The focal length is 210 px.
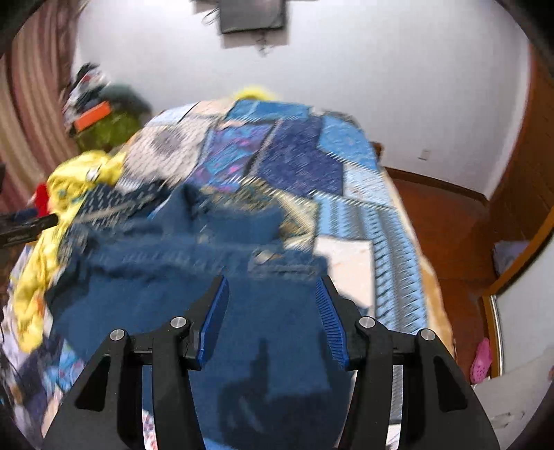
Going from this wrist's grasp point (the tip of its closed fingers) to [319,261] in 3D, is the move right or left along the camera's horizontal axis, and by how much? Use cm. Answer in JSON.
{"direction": "right", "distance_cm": 6.3}

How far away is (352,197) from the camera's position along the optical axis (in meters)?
0.46

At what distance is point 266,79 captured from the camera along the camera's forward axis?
1125mm

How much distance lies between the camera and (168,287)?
0.26 metres

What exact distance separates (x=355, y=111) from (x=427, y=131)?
0.56m

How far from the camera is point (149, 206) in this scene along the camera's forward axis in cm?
43.4

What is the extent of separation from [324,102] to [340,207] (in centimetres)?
108.9

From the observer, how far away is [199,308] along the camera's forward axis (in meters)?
0.08

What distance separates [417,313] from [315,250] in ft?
0.61

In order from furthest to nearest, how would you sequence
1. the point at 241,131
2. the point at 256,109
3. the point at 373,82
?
the point at 373,82 → the point at 256,109 → the point at 241,131

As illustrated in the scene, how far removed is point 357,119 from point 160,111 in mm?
1483

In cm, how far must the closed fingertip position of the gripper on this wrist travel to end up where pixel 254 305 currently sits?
12.3

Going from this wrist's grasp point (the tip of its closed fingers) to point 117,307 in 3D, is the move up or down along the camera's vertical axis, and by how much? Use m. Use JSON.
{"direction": "down", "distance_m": 0.073}

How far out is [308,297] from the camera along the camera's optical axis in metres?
0.24

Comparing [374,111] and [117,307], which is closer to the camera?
[117,307]

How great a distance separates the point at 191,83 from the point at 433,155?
1.85 m

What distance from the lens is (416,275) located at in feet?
0.90

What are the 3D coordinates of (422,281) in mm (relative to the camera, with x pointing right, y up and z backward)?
(240, -82, -268)

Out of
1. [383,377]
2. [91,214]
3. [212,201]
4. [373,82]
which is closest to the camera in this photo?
[383,377]

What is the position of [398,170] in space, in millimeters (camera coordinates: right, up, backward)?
(970, 441, -1371)

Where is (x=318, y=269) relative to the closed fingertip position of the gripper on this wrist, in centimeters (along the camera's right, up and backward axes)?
(6.0, -1.5, -13.3)

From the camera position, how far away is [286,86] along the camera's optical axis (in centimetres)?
113.8

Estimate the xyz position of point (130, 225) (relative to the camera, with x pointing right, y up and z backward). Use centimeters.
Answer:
(-25.4, 0.6, -32.8)

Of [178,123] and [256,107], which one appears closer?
[178,123]

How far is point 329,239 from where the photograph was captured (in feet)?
1.14

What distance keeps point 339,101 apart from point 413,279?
127.3cm

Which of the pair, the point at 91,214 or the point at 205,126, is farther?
the point at 205,126
